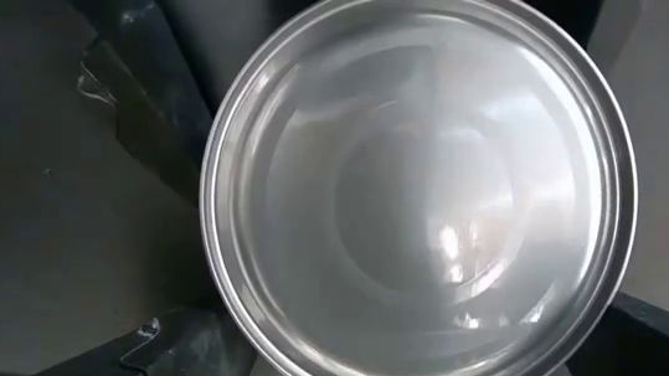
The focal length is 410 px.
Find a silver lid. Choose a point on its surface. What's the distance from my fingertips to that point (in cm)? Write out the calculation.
Where the fingertips would meet: pixel (417, 292), depth: about 10.9 cm
Silver lid: pixel (418, 174), depth: about 7.8 cm
Ahead = object depth - fingertip depth = 7.8 - 10.9 = -3.1 cm
Right of the fingertips: about -0.3 cm
Down from the fingertips: about -2.8 cm
Straight-line distance = sqrt(ahead^2 + right^2 + down^2) = sqrt((-3.1)^2 + (-0.3)^2 + (-2.8)^2) = 4.2 cm
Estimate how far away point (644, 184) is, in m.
0.119
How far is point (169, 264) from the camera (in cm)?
10.5
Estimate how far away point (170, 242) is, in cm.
10.5
